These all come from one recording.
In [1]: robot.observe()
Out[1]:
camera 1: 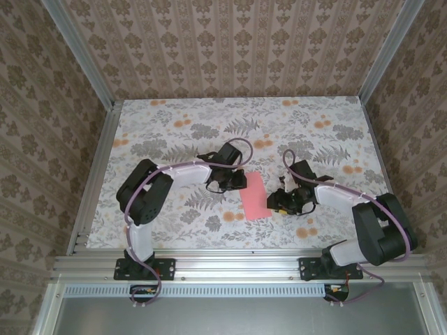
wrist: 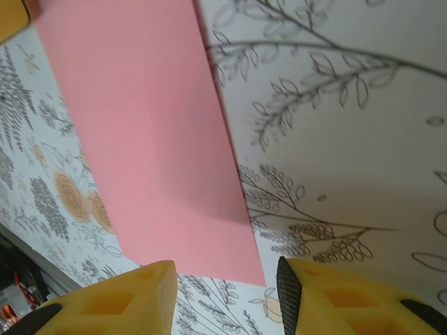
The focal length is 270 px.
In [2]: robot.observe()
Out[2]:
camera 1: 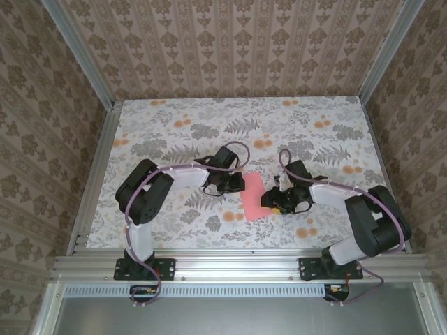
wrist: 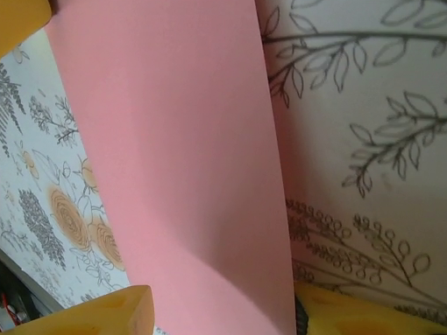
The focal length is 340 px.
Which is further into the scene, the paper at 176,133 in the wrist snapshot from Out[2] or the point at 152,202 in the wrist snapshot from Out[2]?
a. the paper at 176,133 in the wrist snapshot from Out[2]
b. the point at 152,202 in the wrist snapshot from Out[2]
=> b
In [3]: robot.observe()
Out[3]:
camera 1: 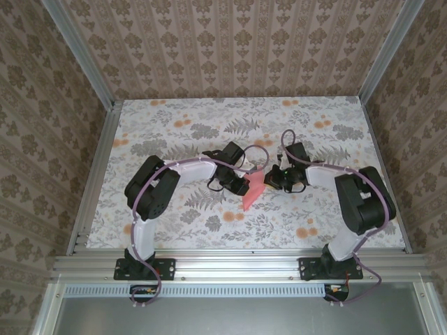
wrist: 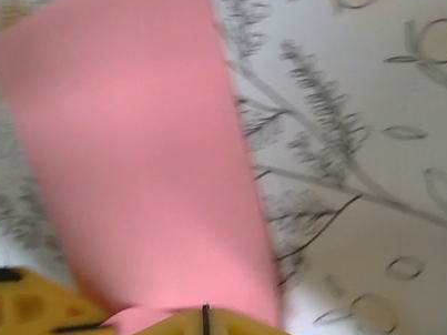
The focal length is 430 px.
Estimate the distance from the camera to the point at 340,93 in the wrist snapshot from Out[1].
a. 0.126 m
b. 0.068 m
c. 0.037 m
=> b
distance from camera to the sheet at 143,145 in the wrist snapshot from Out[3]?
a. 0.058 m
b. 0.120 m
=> b
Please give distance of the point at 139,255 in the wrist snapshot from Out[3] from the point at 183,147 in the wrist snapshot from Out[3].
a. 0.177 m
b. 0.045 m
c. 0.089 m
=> b
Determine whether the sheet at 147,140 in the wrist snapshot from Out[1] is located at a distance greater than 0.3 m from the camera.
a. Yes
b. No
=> b
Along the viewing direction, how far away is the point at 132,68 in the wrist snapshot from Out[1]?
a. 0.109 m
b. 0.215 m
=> a
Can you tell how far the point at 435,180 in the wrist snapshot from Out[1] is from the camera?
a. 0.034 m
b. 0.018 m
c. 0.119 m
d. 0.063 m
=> d
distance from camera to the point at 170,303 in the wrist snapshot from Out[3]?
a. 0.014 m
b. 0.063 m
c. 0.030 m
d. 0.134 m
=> d
